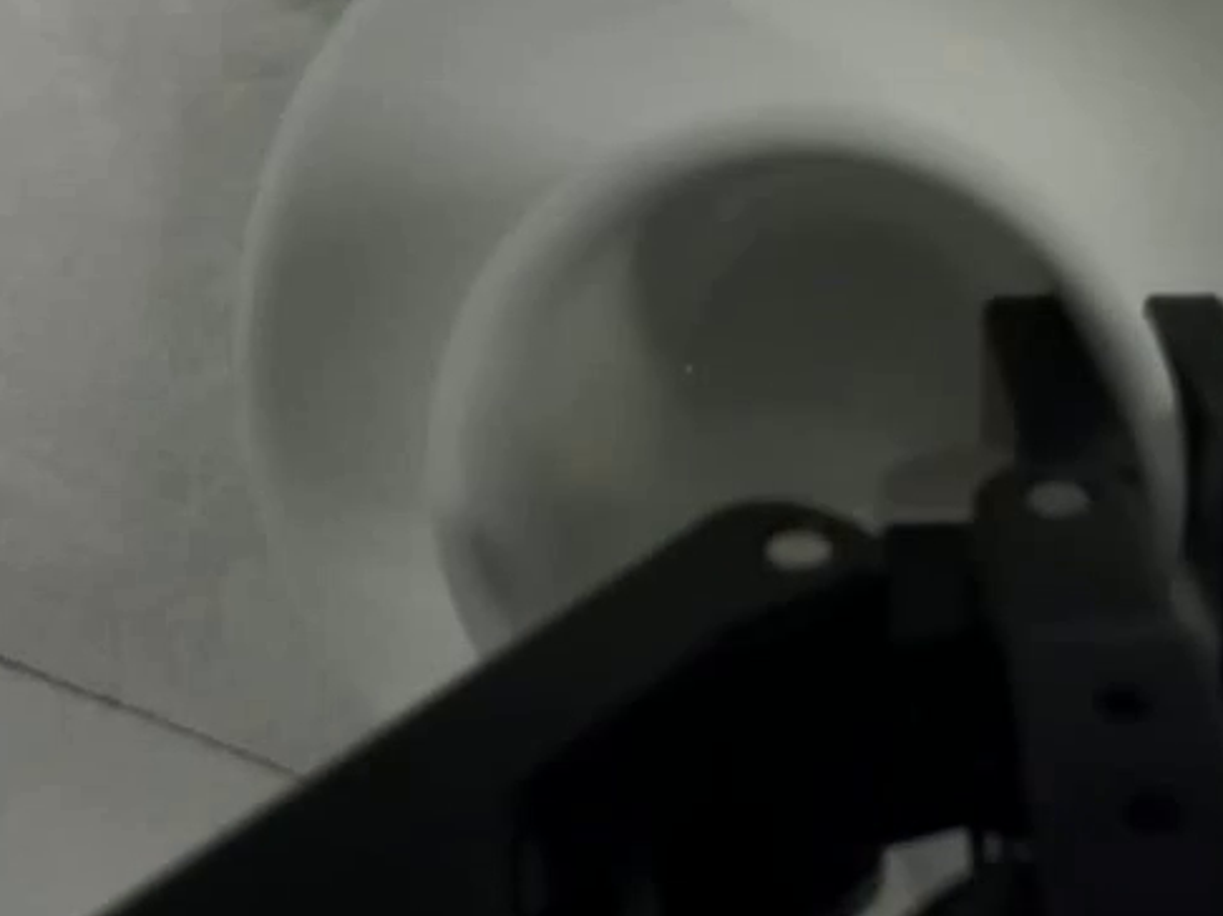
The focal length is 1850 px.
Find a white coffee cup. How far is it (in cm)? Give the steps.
Location: (710, 351)
Edge pixels: (429, 418), (1132, 293)
Size in the image = √((1132 − 429)² + (418 − 293)²) = 714 px
True size ≈ 7.4 cm
Distance from the camera = focal length × true size ÷ size in the image = 1850 × 7.4 ÷ 714 = 19.2 cm
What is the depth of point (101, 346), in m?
0.214
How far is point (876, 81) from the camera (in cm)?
19.7
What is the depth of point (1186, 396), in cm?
15.0
